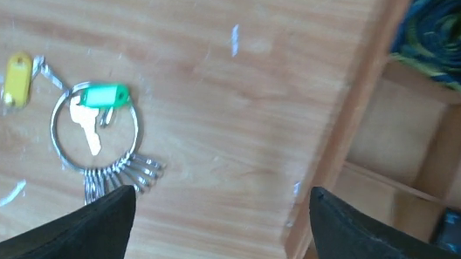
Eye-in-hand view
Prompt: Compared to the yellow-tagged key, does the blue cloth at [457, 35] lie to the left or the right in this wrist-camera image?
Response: right

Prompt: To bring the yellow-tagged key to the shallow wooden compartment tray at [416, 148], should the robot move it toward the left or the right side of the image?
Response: right

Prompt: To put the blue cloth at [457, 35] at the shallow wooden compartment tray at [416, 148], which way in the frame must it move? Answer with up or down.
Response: down

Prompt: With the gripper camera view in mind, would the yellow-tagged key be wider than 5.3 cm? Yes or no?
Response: no

